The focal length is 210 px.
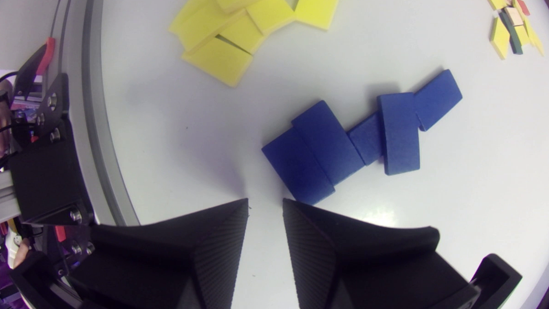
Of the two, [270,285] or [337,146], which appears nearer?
[337,146]

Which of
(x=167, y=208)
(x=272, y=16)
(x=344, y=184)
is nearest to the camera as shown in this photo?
(x=272, y=16)

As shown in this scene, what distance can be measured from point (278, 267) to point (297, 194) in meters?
0.059

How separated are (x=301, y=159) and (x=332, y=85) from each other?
44 mm

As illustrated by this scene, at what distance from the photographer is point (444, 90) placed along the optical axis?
9.1 centimetres

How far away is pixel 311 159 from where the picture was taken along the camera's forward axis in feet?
0.357

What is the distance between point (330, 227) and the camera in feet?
0.224

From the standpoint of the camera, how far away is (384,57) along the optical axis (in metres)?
0.100

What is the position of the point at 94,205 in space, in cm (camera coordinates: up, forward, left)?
(-3.7, 10.4, 12.7)

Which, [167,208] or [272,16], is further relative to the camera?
[167,208]

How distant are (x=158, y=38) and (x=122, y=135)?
0.079m

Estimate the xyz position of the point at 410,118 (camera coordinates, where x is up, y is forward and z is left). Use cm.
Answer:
(1.9, 9.5, -7.4)

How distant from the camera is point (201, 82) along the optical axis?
0.384ft

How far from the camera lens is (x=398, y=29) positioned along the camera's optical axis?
0.095m

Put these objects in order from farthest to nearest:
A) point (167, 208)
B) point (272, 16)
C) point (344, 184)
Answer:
point (167, 208), point (344, 184), point (272, 16)

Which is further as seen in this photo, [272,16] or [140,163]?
[140,163]

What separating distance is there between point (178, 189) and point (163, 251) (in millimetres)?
93

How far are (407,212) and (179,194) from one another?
0.151m

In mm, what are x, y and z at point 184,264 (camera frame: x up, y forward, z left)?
(-29, 46, 23)

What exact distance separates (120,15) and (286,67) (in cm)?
16.2

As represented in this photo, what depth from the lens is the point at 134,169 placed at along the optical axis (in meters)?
0.135

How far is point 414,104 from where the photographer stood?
0.094 metres

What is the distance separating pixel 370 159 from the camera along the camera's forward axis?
0.343 feet
